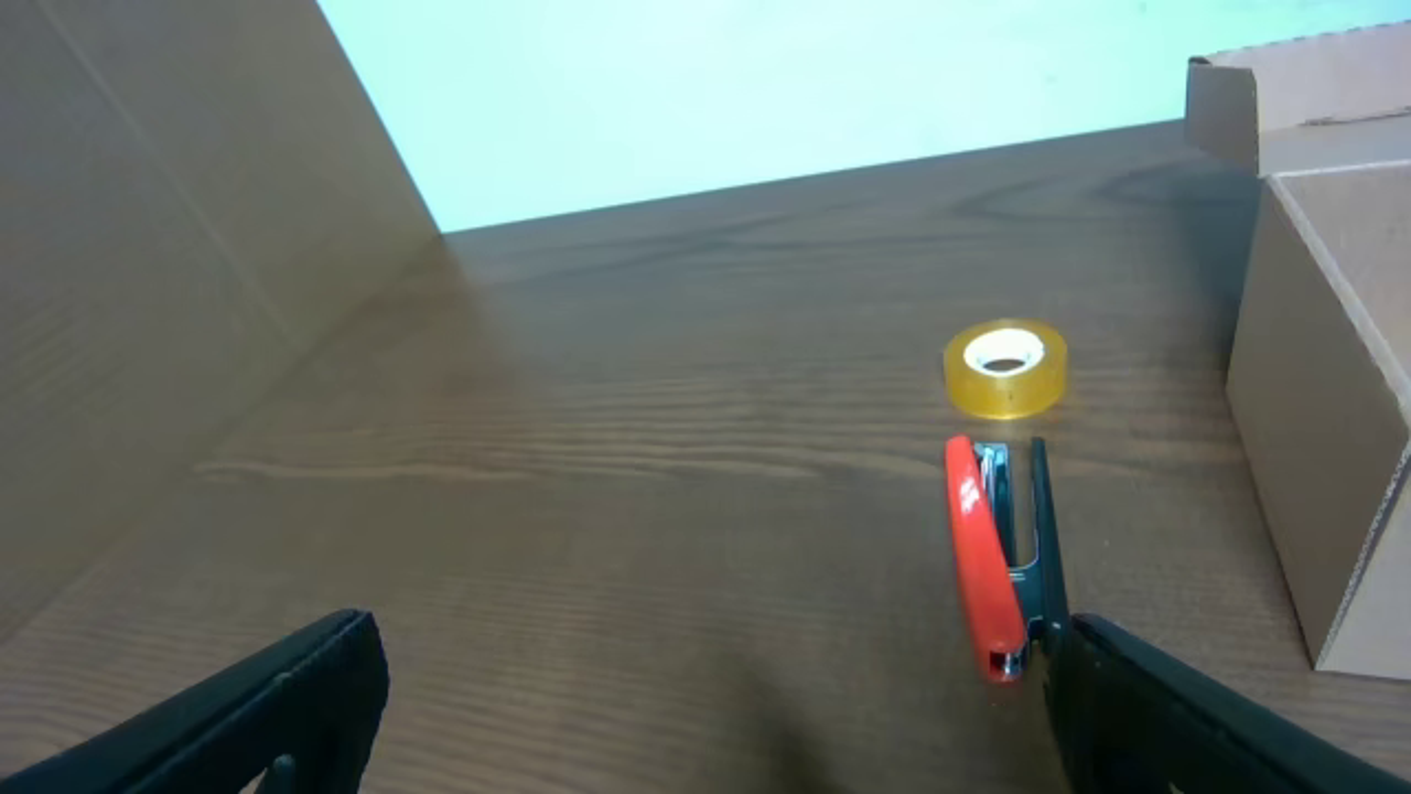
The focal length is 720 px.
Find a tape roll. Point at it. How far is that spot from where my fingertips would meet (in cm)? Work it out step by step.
Where the fingertips would meet: at (702, 651), depth: about 9.5 cm
Tape roll: at (1006, 356), depth: about 34.2 cm
Forward = object depth - fingertip depth = 34.2 - 9.5 = 24.7 cm
Right of the fingertips: about 14.3 cm
Down from the fingertips: about -5.4 cm
Straight-line distance = sqrt(forward^2 + right^2 + down^2) = sqrt(24.7^2 + 14.3^2 + (-5.4)^2) = 29.0 cm
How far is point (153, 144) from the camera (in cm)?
49.3
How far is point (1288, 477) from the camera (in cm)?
22.9
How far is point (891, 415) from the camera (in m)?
0.353
